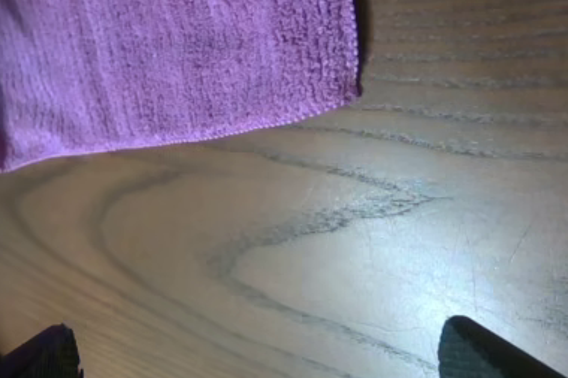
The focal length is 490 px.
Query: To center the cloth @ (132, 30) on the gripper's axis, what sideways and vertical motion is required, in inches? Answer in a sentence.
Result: Move the gripper 2.1 in left and 1.7 in up.
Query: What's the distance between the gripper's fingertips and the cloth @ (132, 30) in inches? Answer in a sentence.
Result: It's 6.6 in.
